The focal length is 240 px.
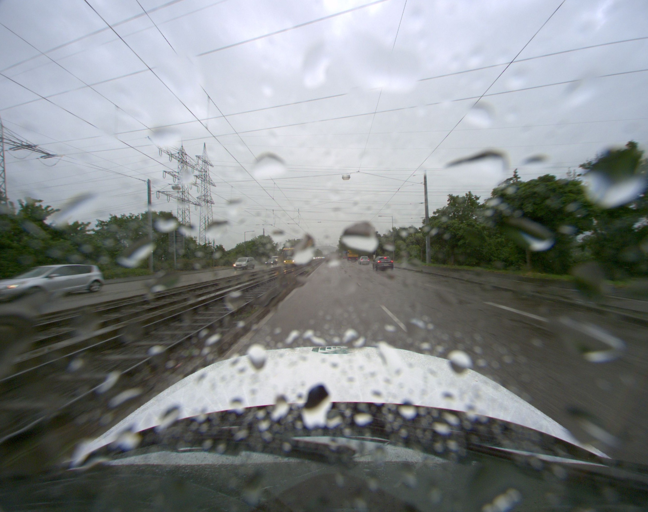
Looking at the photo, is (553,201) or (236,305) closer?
(236,305)

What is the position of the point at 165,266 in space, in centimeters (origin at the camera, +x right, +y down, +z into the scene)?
(-2189, 156, 3254)

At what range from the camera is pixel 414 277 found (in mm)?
15816

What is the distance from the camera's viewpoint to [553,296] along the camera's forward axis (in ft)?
25.1

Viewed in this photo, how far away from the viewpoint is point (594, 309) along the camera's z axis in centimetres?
615

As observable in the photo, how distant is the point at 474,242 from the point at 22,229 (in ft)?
121

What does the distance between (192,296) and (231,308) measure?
3.21 meters

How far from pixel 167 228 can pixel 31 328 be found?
41.3 metres

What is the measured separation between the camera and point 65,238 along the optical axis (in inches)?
925

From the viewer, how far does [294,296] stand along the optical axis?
9246 mm

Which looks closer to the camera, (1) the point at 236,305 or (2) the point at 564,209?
(1) the point at 236,305

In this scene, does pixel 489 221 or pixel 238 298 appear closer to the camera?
pixel 238 298

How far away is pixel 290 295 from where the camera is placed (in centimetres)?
939

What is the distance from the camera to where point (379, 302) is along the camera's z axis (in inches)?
302

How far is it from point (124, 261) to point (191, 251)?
1989 centimetres

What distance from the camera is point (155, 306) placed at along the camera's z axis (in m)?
9.16

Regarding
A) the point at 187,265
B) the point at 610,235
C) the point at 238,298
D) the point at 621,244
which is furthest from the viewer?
the point at 187,265

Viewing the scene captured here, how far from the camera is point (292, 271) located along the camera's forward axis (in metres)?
26.7

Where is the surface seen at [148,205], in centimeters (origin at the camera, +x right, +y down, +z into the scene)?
(-2197, -596, 2956)

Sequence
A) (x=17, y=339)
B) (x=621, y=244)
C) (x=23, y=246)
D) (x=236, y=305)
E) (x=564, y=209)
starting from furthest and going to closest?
(x=23, y=246)
(x=621, y=244)
(x=564, y=209)
(x=236, y=305)
(x=17, y=339)

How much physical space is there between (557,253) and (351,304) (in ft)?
56.0

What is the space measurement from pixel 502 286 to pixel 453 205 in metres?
22.6

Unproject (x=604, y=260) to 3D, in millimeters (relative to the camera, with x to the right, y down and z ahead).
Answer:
(17953, 359, 15799)
